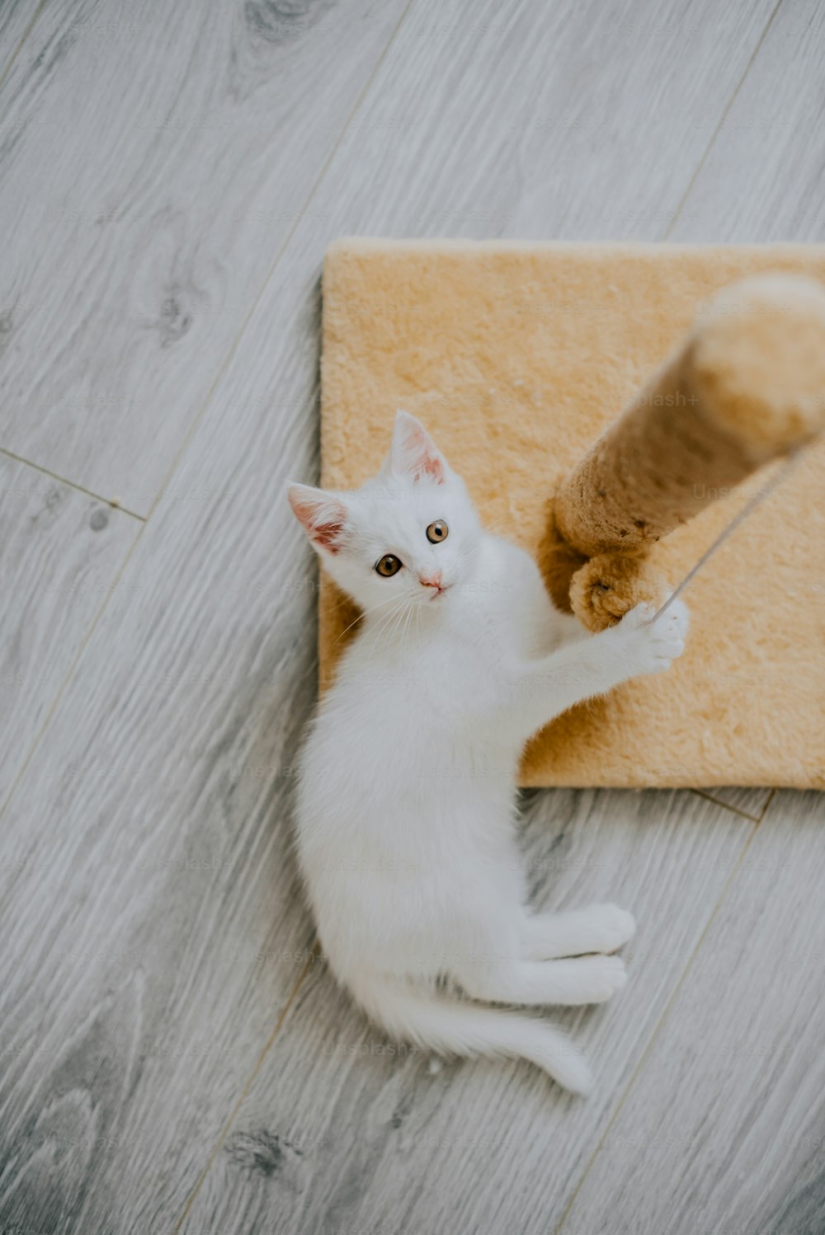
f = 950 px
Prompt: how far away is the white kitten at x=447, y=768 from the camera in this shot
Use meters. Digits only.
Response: 0.501

